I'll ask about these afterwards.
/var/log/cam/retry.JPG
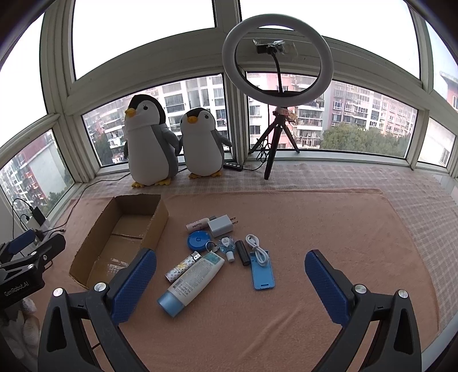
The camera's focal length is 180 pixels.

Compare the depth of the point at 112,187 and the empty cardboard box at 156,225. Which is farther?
The point at 112,187.

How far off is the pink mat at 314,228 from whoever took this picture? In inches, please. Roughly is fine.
14 inches.

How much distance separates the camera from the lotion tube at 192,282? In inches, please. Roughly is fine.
11 inches.

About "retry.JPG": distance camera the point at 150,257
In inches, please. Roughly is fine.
4 inches.

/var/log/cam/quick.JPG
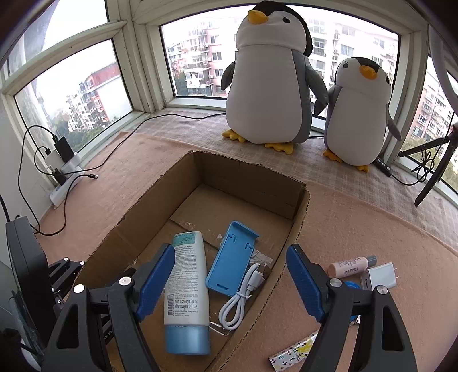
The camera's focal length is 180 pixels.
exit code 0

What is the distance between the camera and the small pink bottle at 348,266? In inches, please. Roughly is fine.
6 inches.

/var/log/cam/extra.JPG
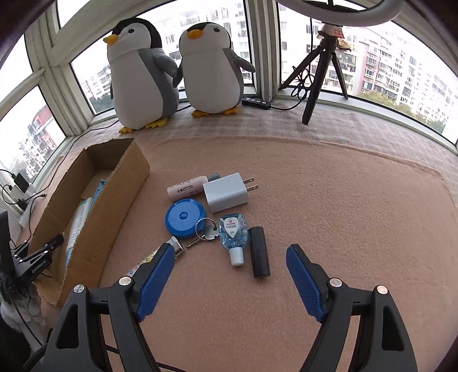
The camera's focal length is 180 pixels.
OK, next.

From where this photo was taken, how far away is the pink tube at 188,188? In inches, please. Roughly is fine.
9 inches.

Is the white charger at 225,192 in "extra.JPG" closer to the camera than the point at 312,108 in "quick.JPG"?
Yes.

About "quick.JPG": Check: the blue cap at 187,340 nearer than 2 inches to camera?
No.

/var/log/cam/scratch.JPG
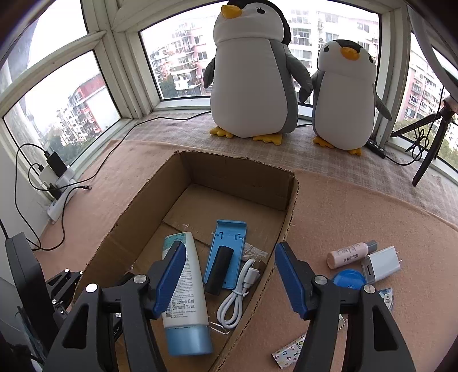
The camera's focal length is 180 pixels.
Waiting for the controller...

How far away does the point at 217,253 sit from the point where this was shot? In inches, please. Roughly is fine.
7 inches.

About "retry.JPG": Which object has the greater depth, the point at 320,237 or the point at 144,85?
The point at 144,85.

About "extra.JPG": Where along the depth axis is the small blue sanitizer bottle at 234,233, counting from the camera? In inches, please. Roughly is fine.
7 inches.

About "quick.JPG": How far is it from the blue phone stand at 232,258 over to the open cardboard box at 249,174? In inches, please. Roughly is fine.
4 inches.

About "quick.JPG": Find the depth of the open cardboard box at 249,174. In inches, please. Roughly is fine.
9 inches.

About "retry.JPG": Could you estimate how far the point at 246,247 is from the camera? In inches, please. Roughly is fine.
14 inches.

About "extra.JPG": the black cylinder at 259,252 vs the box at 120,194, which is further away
The box.

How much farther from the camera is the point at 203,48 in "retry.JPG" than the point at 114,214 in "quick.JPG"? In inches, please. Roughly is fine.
3 inches.

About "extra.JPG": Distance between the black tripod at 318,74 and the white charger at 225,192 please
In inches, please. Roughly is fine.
11 inches.

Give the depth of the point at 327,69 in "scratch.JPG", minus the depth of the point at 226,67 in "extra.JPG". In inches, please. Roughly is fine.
-3 inches.

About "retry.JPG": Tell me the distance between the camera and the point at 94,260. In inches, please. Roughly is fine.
12 inches.

